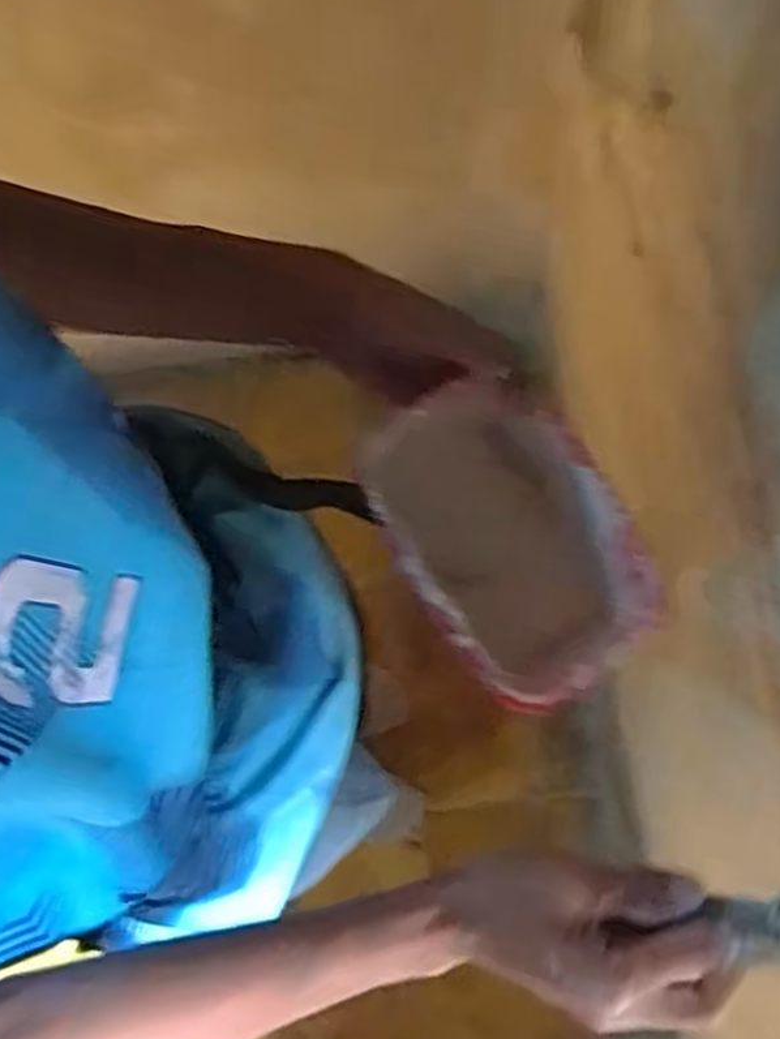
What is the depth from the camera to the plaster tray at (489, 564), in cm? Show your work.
Edge pixels: (418, 401), (596, 681)
Real size across the view: about 16.8 cm
Size in pixels = sqrt((596 - 418)^2 + (681 - 401)^2) = 332 px
Focal length: about 920 px
Distance from the camera = focal length * real size / size in pixels = 920 * 16.8 / 332 = 46.6 cm
